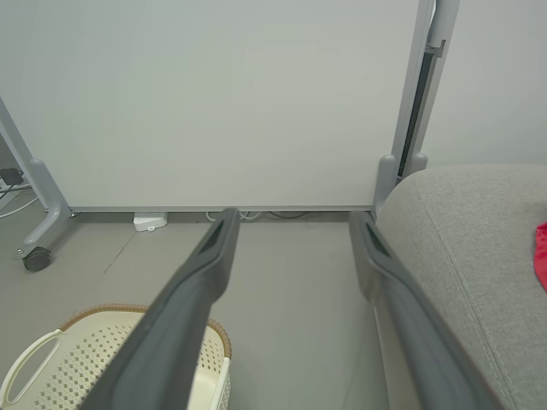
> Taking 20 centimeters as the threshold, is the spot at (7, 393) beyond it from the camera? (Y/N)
Y
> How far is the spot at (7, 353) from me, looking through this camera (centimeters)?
58.7 centimeters
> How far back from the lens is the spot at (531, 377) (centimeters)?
17.7 centimeters
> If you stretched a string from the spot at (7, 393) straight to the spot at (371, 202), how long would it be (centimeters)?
80.0 centimeters
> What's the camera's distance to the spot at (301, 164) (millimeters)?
724 millimeters
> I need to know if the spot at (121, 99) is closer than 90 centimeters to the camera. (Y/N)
Y
